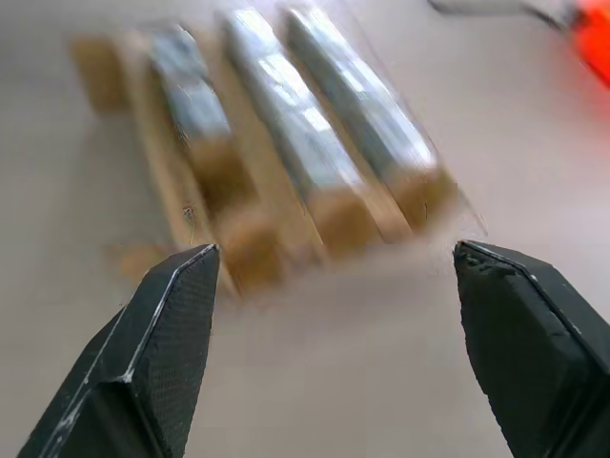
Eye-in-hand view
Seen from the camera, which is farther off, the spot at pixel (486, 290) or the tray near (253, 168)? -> the tray near (253, 168)
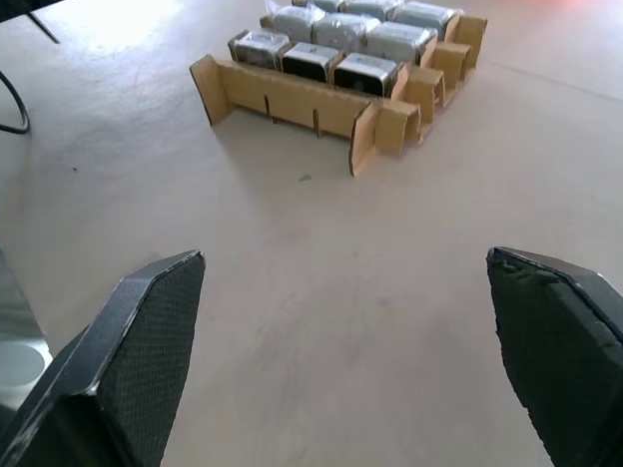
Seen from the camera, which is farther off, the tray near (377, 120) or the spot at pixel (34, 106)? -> the spot at pixel (34, 106)
